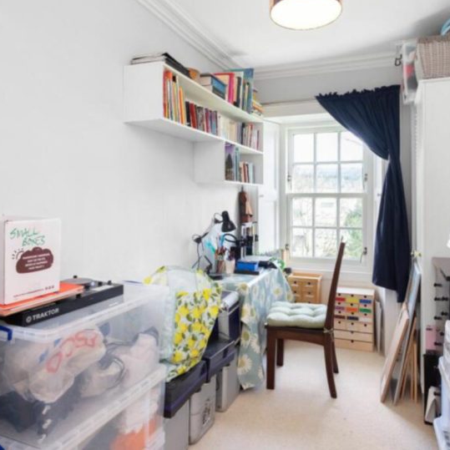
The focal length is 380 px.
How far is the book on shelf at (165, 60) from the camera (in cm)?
218.9
